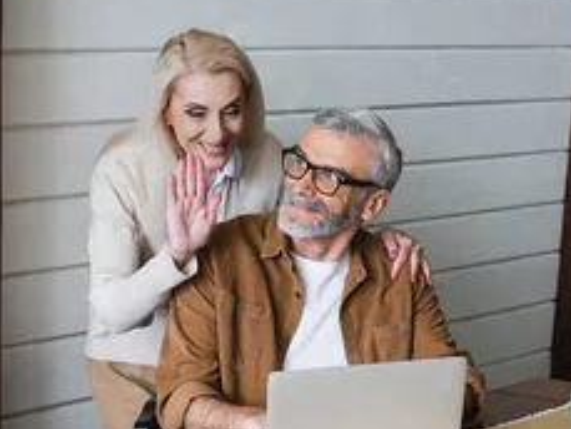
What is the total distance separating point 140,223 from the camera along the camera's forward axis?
124 inches

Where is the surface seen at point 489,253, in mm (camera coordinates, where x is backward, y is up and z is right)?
(-4411, -105, 557)

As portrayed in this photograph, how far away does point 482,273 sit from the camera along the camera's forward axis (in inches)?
173

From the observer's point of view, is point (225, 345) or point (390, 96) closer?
point (225, 345)

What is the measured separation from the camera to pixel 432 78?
163 inches

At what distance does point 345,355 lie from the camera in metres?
2.95

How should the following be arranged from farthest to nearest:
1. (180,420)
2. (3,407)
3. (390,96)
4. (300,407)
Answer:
(390,96) → (3,407) → (180,420) → (300,407)

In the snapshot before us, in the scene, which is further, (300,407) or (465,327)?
(465,327)

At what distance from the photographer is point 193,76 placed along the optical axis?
3.14 meters

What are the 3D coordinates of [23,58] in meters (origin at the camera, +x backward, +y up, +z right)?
(-3.24, 0.30, -0.51)

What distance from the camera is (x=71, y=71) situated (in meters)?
3.33

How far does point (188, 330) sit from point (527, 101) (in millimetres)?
1847

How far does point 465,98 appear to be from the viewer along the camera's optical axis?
4241 millimetres

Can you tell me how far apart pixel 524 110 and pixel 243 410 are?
196 centimetres

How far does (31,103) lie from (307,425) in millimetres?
1182

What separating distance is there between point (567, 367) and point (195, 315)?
208cm

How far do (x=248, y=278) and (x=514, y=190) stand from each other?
1705 mm

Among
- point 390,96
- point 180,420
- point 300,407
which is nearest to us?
point 300,407

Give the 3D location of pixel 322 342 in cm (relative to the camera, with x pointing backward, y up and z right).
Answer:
(-296, -23, 7)

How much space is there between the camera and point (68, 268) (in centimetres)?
339

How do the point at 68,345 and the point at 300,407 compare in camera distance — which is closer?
the point at 300,407

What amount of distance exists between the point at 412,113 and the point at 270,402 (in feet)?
6.24

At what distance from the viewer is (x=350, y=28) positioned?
3.89 m
